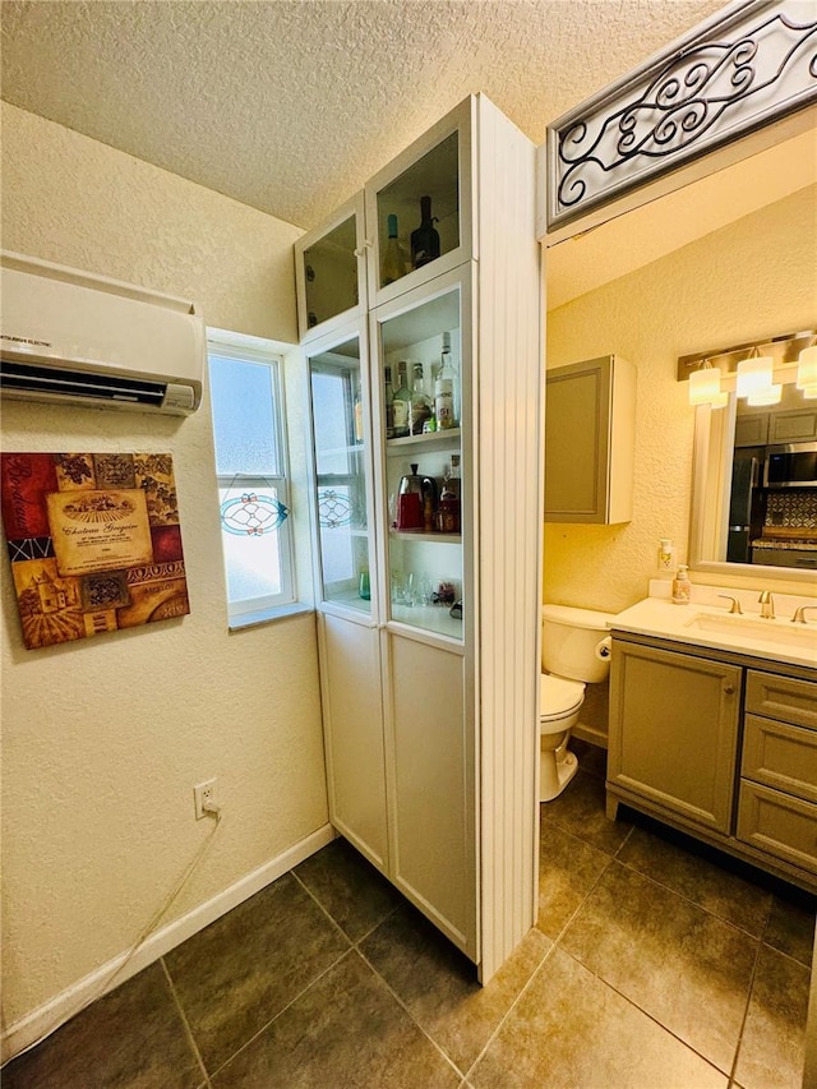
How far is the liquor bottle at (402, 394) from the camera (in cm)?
136.7
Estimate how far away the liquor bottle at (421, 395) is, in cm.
135.3
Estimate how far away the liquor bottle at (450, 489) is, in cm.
129.7
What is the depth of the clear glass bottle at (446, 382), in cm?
124.4
